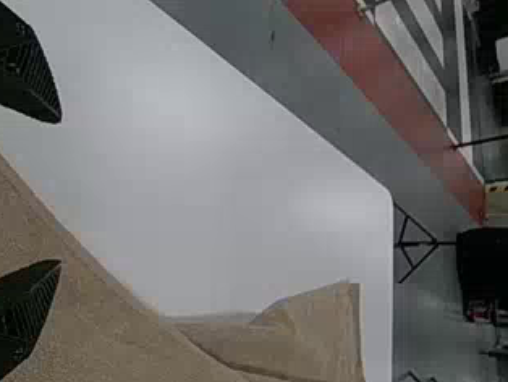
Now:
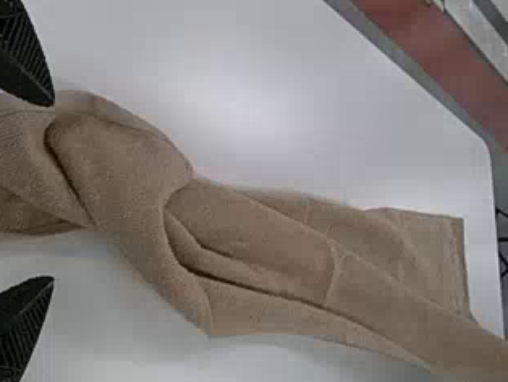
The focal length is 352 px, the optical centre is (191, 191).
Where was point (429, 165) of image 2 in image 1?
[331, 230]
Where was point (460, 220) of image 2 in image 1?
[356, 286]
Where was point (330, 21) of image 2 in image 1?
[230, 83]
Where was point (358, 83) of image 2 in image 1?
[258, 152]
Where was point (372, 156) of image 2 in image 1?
[268, 234]
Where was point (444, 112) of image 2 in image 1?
[350, 167]
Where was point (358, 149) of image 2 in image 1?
[251, 231]
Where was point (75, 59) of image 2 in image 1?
out of view
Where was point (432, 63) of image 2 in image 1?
[361, 75]
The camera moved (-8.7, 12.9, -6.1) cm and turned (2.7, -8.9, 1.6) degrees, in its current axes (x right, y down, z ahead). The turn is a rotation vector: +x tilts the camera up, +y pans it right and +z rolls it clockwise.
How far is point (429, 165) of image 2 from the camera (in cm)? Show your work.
Same point in image 1: (331, 230)
Lens distortion: small
Corrected for the turn = (331, 230) rotated by (-2.7, 8.9, -1.6) degrees = (402, 246)
Shift in y = 246 − 165 = 81 px
Pixels from centre = 246 − 191 = 55 px
Depth = (focal length × move down − pixels from centre × move ahead) ÷ shift = (352 × 12.9 − 55 × (-6.1)) ÷ 81 = (4540.8 − (-335.5)) ÷ 81 = 4876.3 ÷ 81 = 60.2 cm
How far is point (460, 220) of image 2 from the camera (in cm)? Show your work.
Same point in image 1: (356, 286)
Lens distortion: small
Corrected for the turn = (356, 286) rotated by (-2.7, 8.9, -1.6) degrees = (435, 308)
Shift in y = 308 − 220 = 88 px
Pixels from centre = 308 − 191 = 117 px
Depth = (focal length × move down − pixels from centre × move ahead) ÷ shift = (352 × 12.9 − 117 × (-6.1)) ÷ 88 = (4540.8 − (-713.7)) ÷ 88 = 5254.5 ÷ 88 = 59.7 cm
